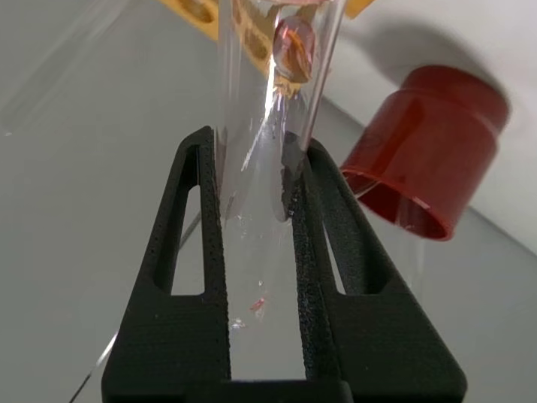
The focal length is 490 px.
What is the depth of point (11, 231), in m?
0.42
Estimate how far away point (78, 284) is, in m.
0.43
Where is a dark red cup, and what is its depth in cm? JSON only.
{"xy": [426, 152], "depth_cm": 28.5}
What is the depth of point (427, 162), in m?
0.28
